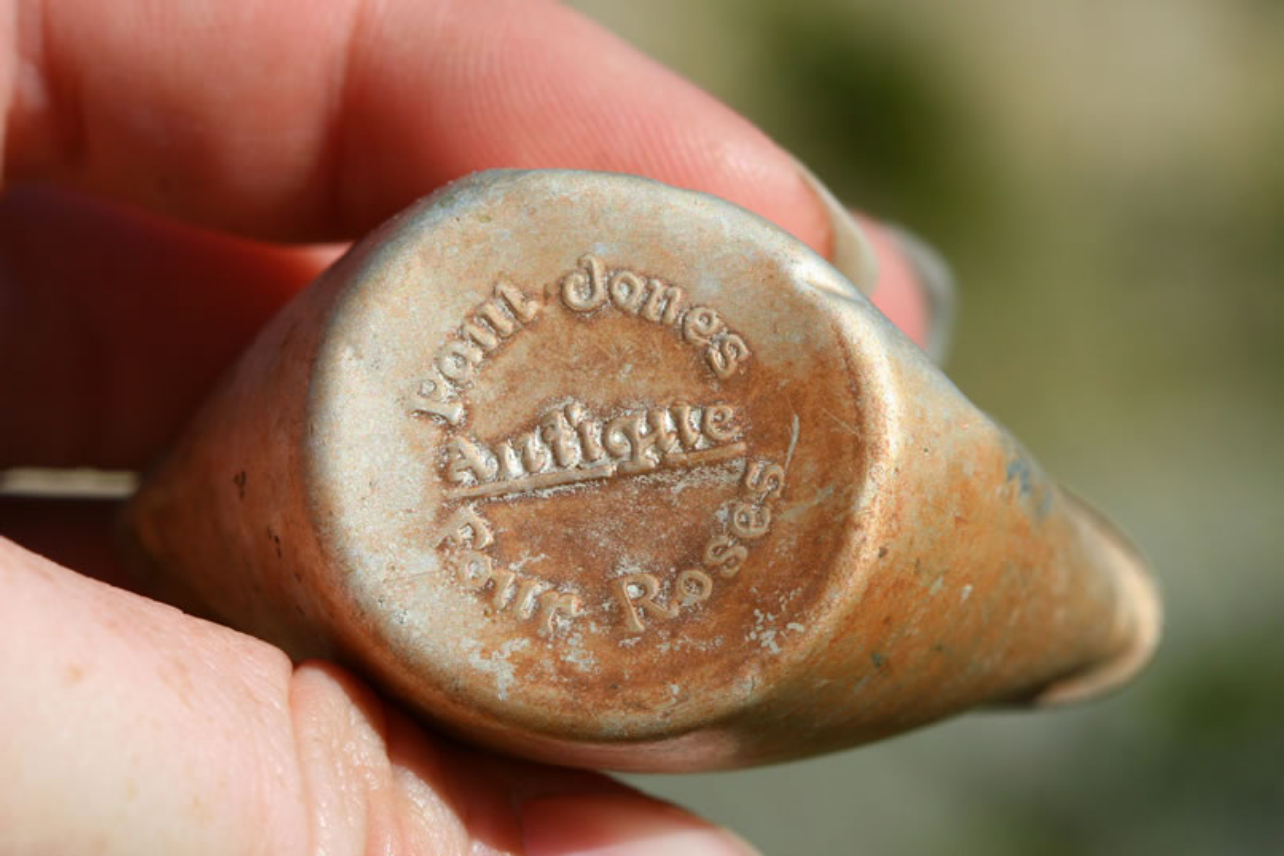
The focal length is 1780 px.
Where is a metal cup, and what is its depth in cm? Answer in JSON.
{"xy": [630, 490], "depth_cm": 11.0}
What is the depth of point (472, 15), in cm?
13.7
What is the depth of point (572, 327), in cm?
11.1
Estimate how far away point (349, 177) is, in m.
0.14
